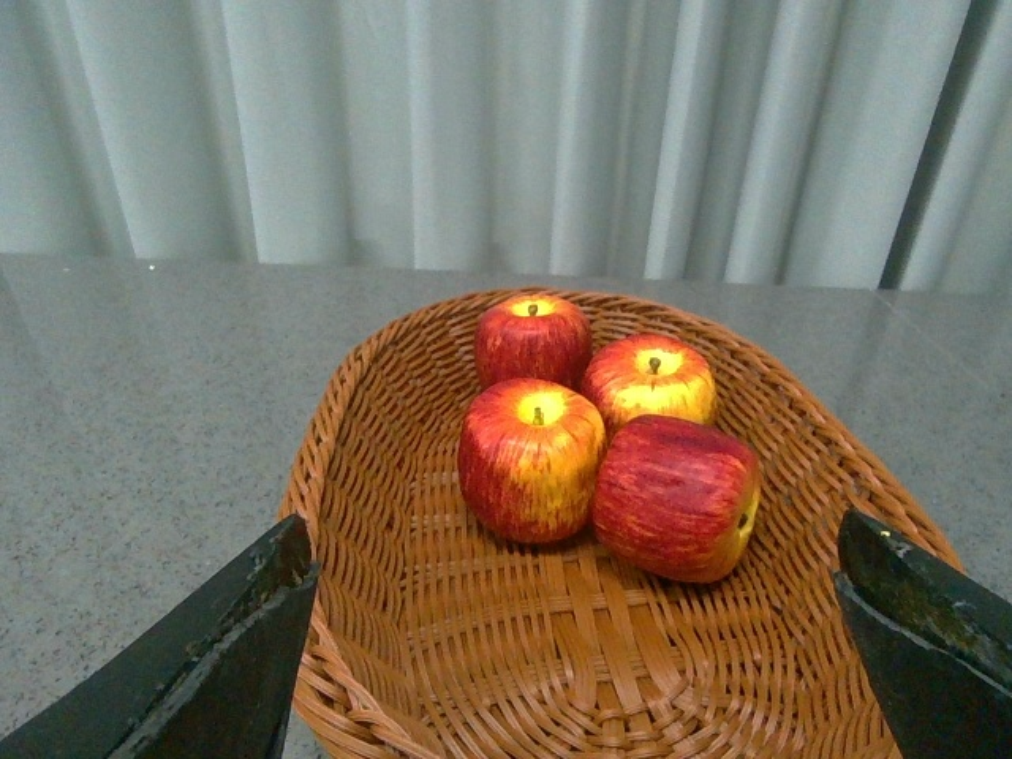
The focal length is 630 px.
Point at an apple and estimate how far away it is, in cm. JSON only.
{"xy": [675, 494], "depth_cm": 24.2}
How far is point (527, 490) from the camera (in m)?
0.261
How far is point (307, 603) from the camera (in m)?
0.096
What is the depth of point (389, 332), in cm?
36.6
